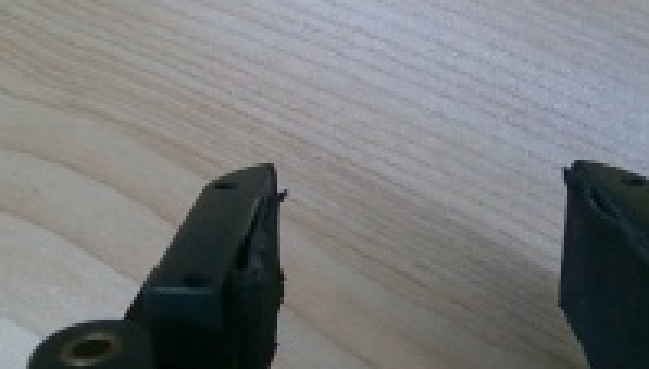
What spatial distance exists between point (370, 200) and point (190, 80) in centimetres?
4.9

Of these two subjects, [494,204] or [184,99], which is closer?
[494,204]

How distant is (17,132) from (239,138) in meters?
0.05

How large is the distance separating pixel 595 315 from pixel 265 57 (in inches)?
3.60

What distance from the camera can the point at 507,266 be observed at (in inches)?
5.02

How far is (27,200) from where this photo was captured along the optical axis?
0.513ft

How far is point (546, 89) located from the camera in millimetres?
135

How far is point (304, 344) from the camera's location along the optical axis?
133 millimetres

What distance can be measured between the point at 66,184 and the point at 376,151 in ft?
0.22

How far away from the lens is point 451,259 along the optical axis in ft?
0.43

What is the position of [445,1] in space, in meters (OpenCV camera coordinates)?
(0.025, -0.038, 0.146)

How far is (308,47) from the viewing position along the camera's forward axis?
0.15 meters

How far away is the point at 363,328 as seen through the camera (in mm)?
131

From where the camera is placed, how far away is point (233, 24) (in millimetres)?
157

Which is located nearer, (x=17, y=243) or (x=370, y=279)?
(x=370, y=279)

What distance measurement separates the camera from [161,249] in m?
0.14

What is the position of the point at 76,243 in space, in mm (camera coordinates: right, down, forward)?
(-51, 12, 151)

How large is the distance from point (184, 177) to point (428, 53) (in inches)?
2.22

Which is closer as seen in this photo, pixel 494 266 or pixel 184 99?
pixel 494 266

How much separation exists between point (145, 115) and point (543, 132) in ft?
0.27

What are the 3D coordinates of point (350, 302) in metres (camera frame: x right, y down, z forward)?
(0.005, 0.022, 0.133)
